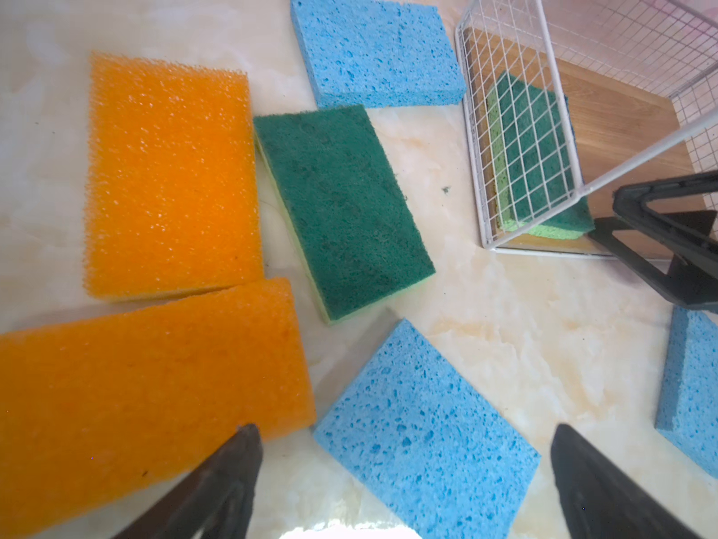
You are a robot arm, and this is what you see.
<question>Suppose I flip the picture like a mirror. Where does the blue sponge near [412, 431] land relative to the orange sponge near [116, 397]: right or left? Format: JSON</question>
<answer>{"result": "left"}</answer>
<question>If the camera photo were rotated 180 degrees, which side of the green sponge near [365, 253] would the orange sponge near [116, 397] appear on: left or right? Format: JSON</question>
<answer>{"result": "right"}</answer>
